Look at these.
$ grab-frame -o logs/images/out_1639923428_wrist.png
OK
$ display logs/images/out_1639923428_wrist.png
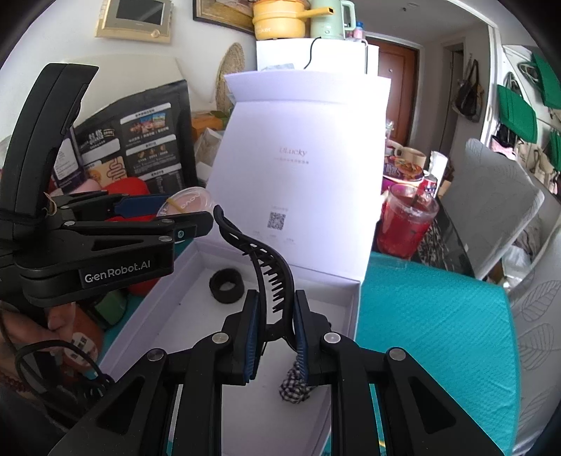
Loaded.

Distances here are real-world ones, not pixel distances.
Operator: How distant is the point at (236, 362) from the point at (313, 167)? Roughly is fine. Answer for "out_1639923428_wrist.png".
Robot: 0.23 m
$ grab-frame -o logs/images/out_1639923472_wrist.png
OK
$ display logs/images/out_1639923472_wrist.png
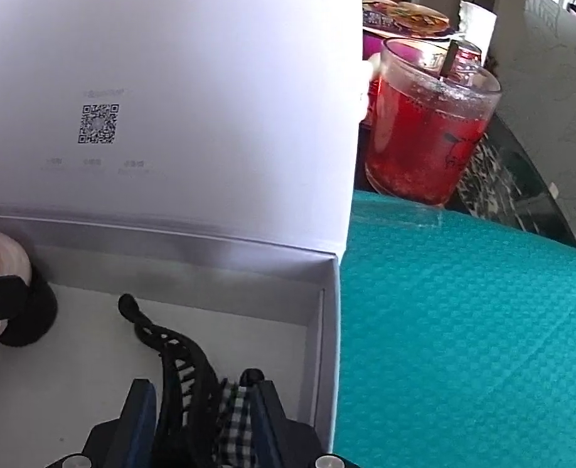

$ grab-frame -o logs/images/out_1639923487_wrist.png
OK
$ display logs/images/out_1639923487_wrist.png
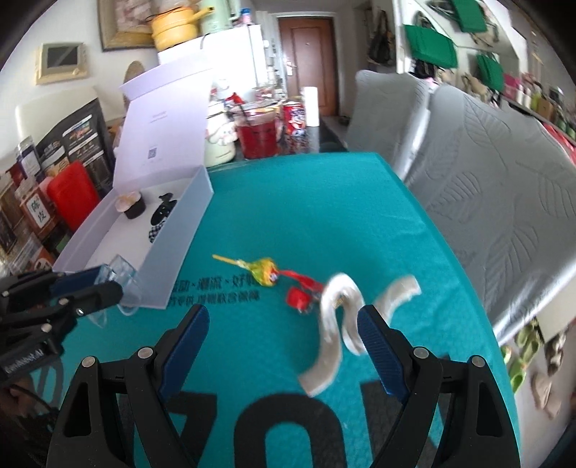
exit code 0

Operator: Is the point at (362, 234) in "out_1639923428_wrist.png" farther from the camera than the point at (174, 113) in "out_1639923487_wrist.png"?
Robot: no
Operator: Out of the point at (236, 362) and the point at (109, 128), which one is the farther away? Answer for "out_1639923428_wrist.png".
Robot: the point at (109, 128)
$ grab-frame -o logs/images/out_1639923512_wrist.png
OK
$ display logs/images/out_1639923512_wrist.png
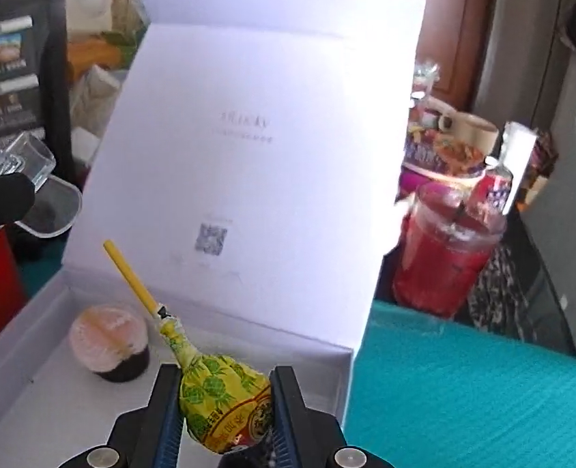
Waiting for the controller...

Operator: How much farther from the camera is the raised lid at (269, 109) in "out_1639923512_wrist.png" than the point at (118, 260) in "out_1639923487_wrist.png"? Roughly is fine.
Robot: 0.15 m
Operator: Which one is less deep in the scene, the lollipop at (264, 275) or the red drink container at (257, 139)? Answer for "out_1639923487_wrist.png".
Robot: the lollipop
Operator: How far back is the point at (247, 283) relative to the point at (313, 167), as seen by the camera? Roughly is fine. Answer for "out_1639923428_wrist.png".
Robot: 0.04 m
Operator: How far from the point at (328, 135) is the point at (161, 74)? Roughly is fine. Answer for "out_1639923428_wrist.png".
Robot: 0.48 m
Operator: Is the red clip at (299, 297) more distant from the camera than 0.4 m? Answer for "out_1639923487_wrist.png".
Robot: no
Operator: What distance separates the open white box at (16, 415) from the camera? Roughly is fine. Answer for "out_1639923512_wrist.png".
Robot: 0.23 m
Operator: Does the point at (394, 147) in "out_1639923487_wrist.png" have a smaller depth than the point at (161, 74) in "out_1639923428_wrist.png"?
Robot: no
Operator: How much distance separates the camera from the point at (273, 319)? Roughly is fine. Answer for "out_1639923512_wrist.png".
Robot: 0.26 m
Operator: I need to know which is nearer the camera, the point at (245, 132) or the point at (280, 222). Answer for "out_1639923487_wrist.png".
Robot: the point at (280, 222)
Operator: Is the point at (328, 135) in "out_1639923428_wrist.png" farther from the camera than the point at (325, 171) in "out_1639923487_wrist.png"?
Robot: no
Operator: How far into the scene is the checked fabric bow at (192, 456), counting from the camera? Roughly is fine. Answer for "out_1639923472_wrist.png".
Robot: 0.12 m
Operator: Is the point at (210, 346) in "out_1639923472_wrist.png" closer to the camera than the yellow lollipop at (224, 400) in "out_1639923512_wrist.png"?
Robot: no
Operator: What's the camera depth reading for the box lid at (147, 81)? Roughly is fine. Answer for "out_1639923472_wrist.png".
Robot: 0.15 m
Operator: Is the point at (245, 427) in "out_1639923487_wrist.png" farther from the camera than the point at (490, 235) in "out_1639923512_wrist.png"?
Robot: no
